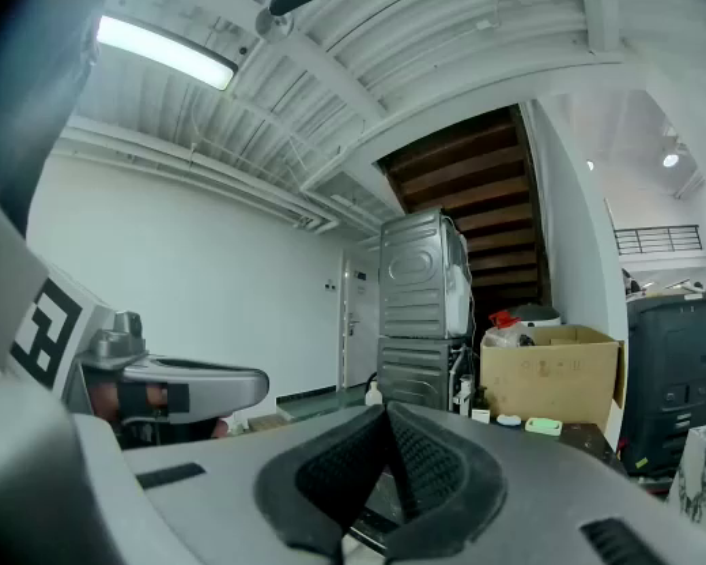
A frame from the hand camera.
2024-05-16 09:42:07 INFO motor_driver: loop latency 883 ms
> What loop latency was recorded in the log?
883 ms
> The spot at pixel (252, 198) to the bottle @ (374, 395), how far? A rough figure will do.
8 feet
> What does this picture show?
A wide-angle view past a gripper's dark-padded jaws shows a white-walled room with stacked grey metal appliances, a cardboard box, a door and the underside of a wooden staircase.
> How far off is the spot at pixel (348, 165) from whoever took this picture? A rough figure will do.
6 feet
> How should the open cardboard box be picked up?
Support it from underneath and keep it upright so nothing falls out.
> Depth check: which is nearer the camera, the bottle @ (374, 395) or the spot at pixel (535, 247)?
The bottle @ (374, 395)
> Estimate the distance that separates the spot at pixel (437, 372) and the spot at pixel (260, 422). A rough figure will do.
6 feet
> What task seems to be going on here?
The task isn't clear, as the gripper doesn't appear to be holding anything.
